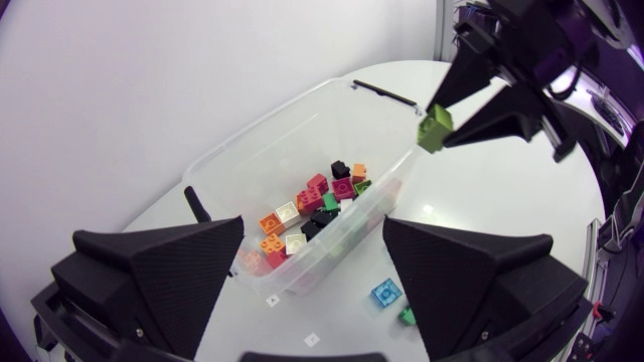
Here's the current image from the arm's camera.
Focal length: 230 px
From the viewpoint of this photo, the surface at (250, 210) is 0.340 m away.
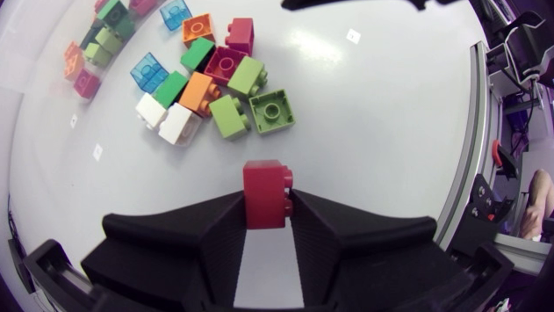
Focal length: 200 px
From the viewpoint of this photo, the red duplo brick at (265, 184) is 0.094 m away.
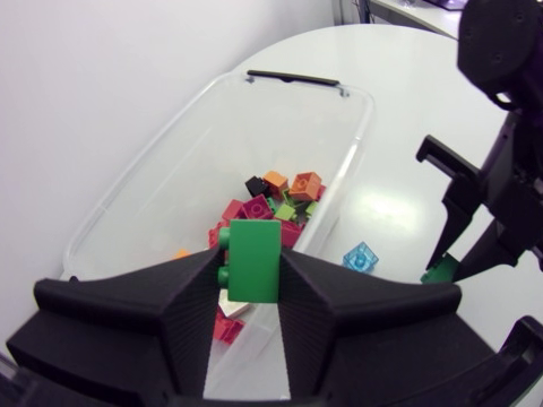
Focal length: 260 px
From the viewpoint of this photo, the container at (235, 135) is 0.321 m away.
